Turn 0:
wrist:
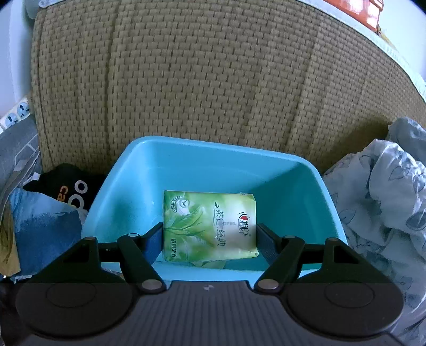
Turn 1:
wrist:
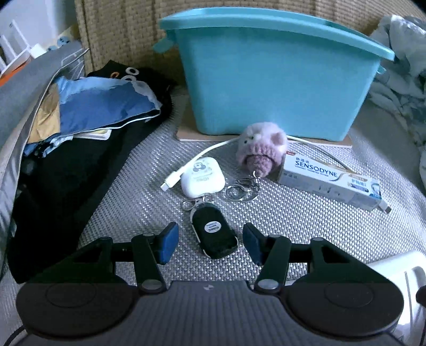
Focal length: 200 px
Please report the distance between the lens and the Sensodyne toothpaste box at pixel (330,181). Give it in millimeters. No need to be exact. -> Roughly 171 millimetres.
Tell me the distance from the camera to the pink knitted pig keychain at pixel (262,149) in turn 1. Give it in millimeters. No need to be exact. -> I'd estimate 186 millimetres.
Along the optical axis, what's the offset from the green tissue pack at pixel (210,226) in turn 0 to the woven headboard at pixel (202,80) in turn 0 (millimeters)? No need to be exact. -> I'd say 168 millimetres.
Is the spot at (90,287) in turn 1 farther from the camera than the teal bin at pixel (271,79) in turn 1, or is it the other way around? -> the teal bin at pixel (271,79) in turn 1
